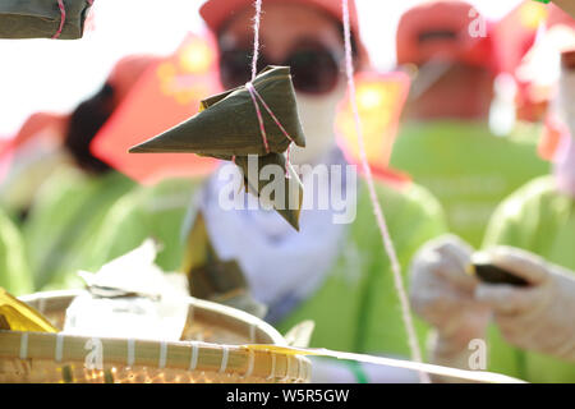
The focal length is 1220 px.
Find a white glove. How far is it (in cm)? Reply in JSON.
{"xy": [447, 300], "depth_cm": 138.7}
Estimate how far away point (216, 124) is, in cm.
84.3
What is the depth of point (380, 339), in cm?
138.0
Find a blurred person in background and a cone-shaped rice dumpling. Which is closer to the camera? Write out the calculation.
Blurred person in background: at (78, 188), depth ~ 201.4 cm
Cone-shaped rice dumpling: at (245, 136), depth ~ 84.8 cm
Depths: 84.8 < 201.4
Closer: cone-shaped rice dumpling
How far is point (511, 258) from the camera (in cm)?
129.7
